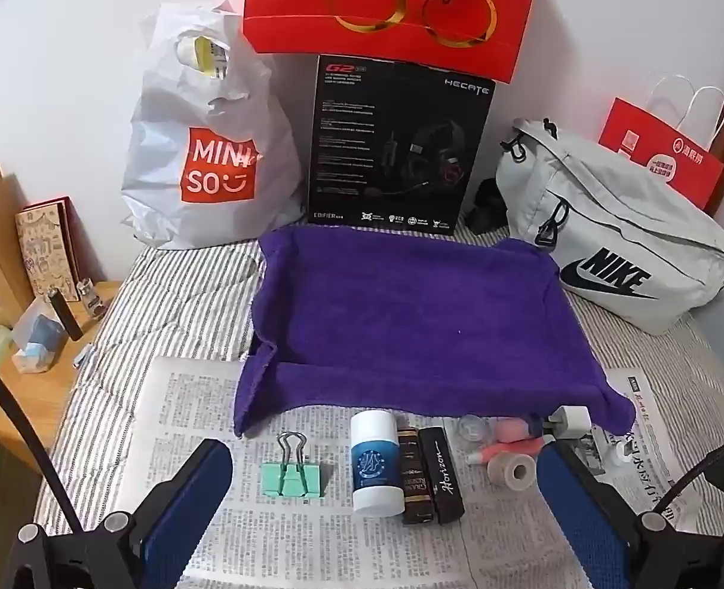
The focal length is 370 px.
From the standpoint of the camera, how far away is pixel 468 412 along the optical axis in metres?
0.295

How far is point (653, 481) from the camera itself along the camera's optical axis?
0.243 metres

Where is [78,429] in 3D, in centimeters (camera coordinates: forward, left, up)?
(24.5, 26.4, -11.1)

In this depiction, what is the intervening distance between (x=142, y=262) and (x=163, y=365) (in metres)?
0.193

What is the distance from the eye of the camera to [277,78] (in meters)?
0.421

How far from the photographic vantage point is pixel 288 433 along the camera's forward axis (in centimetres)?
27.6

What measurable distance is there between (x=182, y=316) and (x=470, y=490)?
1.074 feet

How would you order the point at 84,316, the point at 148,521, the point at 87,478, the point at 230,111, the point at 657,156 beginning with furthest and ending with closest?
1. the point at 84,316
2. the point at 657,156
3. the point at 230,111
4. the point at 87,478
5. the point at 148,521

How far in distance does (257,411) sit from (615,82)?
68.9 cm

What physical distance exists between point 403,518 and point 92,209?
72.3 cm

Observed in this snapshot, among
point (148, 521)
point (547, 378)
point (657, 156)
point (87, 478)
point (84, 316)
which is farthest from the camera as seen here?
point (84, 316)

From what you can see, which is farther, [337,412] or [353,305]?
[353,305]

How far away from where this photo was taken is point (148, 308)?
1.194 ft

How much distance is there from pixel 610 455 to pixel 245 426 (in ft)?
1.112

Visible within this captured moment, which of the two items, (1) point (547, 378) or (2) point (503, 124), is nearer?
(1) point (547, 378)

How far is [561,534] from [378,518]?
0.152 metres

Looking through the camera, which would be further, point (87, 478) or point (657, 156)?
point (657, 156)

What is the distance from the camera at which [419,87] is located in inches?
14.88

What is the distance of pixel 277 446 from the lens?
26.6cm

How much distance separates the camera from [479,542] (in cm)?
21.4

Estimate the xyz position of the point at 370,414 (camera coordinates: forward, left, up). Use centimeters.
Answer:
(26.1, -0.6, -8.9)

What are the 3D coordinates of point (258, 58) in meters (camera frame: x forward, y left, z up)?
(0.308, 0.107, 0.243)

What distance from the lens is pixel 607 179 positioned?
38.1 centimetres
